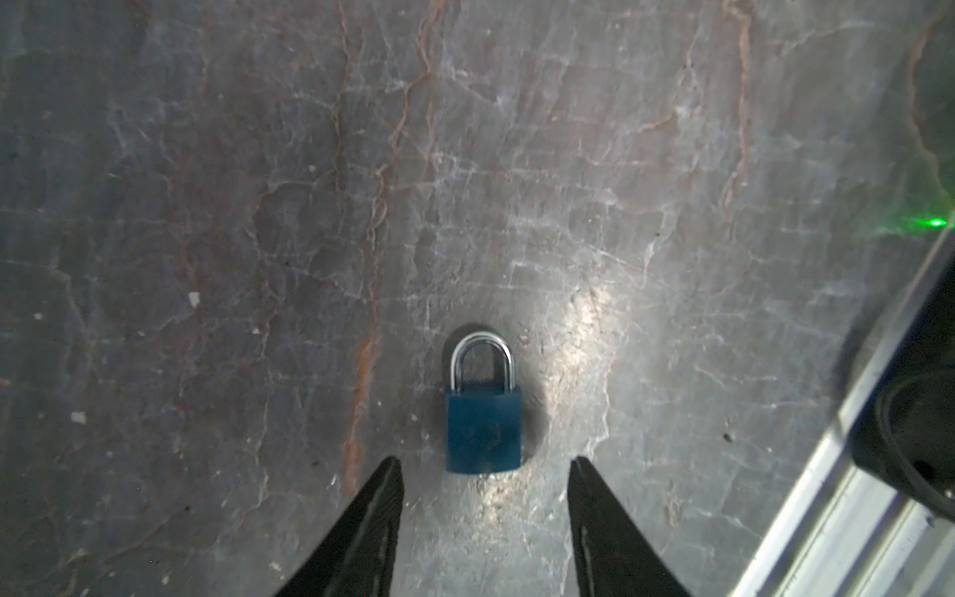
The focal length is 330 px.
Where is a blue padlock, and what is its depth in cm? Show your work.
Pixel: (483, 429)
Edge pixels: (445, 401), (522, 401)
Apparent span = 522 − 445 = 77 px
True span ≈ 2.4 cm
Depth = focal length × true span ÷ apparent span = 330 × 2.4 ÷ 77 = 10.3 cm
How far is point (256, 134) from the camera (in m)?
0.102
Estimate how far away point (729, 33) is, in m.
0.107
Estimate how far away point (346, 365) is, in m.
0.111
